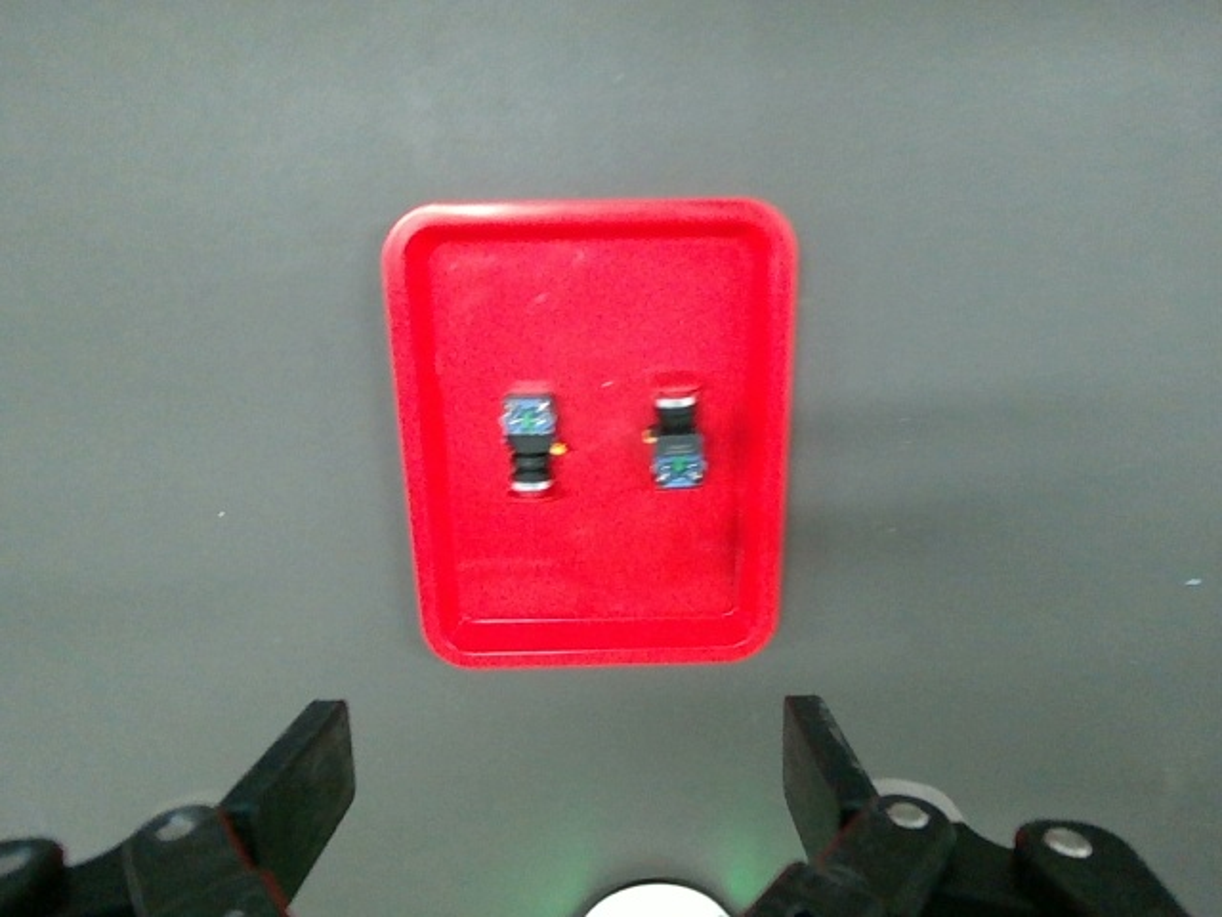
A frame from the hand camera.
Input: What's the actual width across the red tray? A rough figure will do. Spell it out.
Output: twenty-seven centimetres
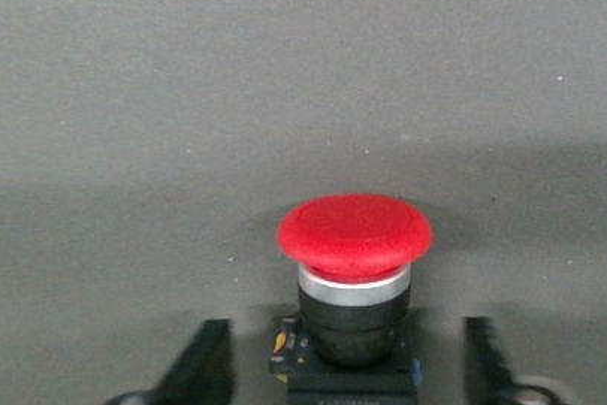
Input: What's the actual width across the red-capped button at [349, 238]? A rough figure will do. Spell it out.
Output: four centimetres
